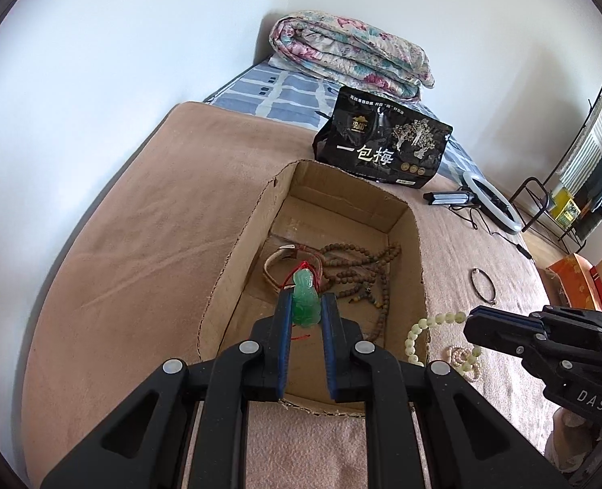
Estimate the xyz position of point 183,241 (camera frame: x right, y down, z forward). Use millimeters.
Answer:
(-127, -2, 248)

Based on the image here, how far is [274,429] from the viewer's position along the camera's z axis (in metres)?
0.166

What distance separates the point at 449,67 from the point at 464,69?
12.2cm

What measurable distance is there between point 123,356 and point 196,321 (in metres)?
0.082

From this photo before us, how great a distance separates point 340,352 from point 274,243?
20.7 centimetres

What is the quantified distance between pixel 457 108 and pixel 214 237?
71.54 inches

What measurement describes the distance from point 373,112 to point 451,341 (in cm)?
35.4

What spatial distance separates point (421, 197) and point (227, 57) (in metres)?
0.650

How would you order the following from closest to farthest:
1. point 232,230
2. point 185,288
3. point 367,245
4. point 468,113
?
point 185,288
point 232,230
point 367,245
point 468,113

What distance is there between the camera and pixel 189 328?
0.647 ft

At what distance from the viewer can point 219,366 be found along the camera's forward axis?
0.070 m

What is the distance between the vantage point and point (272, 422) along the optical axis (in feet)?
0.558

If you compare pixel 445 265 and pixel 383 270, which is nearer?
pixel 383 270

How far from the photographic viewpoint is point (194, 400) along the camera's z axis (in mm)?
63

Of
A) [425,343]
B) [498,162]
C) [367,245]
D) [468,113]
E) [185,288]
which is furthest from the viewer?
[498,162]

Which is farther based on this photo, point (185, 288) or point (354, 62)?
point (354, 62)

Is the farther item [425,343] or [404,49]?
[404,49]

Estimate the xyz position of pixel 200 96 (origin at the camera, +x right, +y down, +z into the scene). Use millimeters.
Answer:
(-250, -362, 497)

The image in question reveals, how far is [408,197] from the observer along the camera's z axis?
1.427 ft

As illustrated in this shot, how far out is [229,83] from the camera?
2.116ft

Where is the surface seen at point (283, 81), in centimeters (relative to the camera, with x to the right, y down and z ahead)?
(-6.5, -56.8, 73.4)

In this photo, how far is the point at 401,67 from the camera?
0.789 m

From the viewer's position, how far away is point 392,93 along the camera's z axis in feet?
2.986
